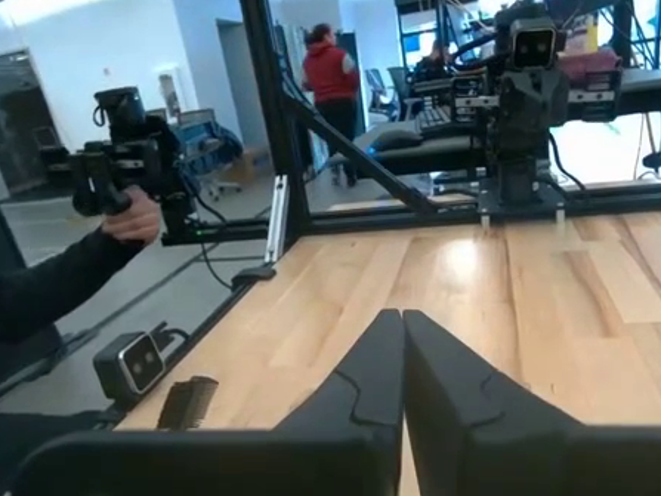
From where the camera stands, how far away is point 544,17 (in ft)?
1.793

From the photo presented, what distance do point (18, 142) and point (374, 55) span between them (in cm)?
380.2

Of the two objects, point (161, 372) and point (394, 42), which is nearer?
point (161, 372)

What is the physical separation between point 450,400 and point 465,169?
1047 millimetres

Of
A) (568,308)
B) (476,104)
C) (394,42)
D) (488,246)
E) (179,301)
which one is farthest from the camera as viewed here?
(394,42)

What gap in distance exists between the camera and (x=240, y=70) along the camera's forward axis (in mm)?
5707

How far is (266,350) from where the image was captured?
49.9 centimetres

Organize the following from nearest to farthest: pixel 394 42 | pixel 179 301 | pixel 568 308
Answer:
pixel 568 308 < pixel 179 301 < pixel 394 42

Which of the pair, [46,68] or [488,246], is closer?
[488,246]

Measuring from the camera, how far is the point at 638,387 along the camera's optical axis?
34.2cm

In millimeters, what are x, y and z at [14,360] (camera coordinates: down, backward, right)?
(518, -2279, -1452)

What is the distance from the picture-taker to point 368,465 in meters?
0.035

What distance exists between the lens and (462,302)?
512mm

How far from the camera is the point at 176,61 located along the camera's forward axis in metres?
5.220

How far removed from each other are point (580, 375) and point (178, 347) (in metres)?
0.400

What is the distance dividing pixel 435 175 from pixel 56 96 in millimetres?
5363

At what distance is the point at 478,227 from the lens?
72.1 cm

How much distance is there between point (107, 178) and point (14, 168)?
17.635 ft

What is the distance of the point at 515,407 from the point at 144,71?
231.41 inches

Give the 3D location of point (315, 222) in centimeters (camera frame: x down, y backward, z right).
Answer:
(-4.3, -83.4, -2.4)

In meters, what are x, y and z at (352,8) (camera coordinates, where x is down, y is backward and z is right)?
(-2.513, -5.023, 0.240)

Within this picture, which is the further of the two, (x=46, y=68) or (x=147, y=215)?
(x=46, y=68)

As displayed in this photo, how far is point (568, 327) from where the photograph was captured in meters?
0.430
